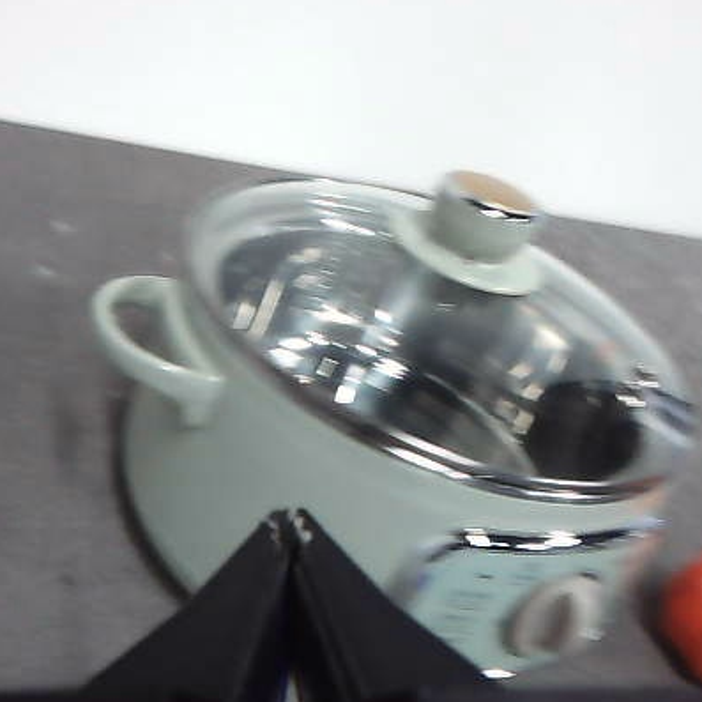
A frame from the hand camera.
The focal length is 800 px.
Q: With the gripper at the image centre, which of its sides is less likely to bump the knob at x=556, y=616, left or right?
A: left
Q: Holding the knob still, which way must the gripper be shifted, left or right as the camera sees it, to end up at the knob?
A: right
